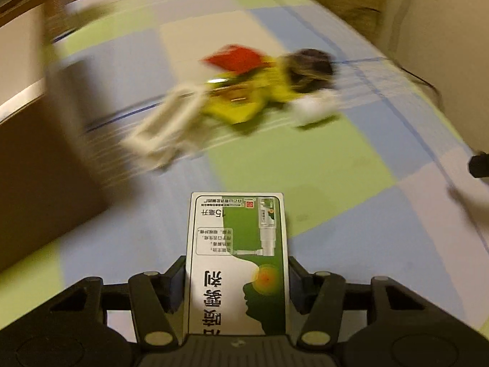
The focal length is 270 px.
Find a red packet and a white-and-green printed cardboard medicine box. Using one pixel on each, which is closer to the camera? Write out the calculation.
Red packet: pixel (232, 60), depth ≈ 24.5 cm
White-and-green printed cardboard medicine box: pixel (239, 263), depth ≈ 13.3 cm
Compare the depths: 13.3 < 24.5
Answer: white-and-green printed cardboard medicine box
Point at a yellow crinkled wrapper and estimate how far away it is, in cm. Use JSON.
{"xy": [244, 98], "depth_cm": 22.8}
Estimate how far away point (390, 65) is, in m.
0.311
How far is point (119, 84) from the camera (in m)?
0.259
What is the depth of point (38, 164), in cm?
11.8
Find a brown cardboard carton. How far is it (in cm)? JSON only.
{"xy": [21, 191], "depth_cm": 12.2}
